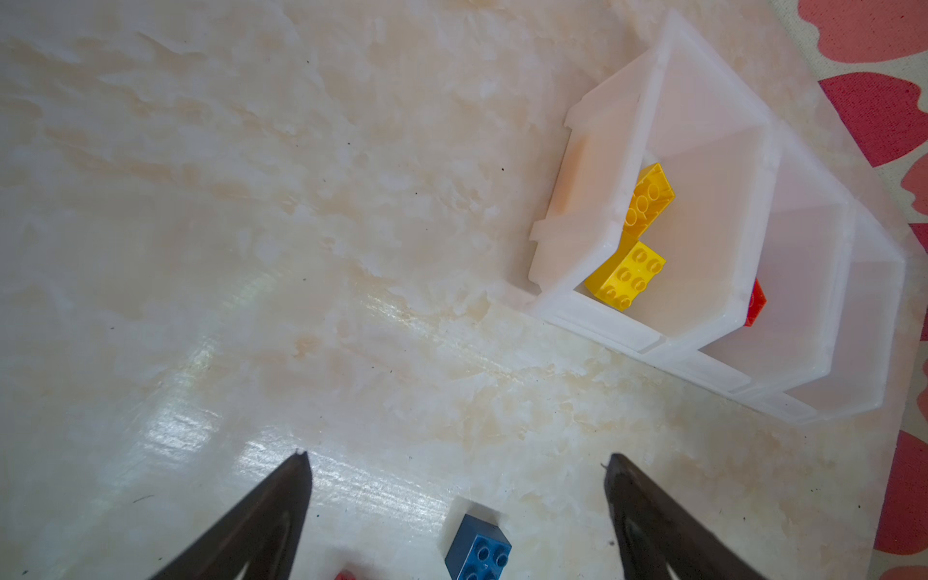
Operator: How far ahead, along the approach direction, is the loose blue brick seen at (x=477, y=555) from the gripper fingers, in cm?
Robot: About 5.3 centimeters.
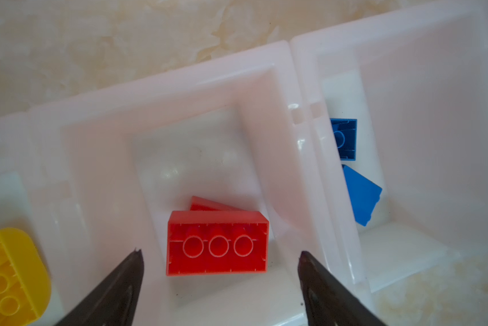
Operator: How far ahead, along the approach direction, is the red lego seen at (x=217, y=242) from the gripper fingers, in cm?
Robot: About 2.5 centimeters.
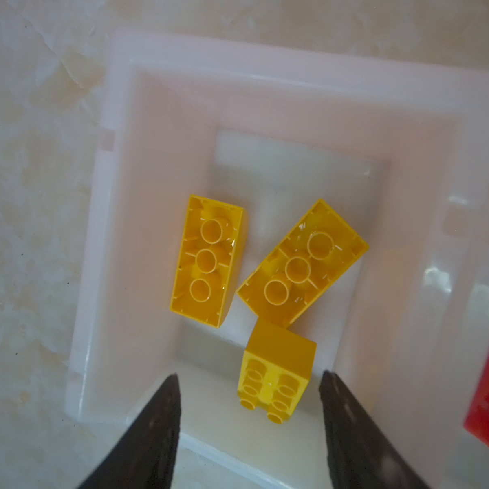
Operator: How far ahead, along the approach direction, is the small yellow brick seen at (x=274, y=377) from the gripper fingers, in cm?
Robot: About 2.7 centimeters.
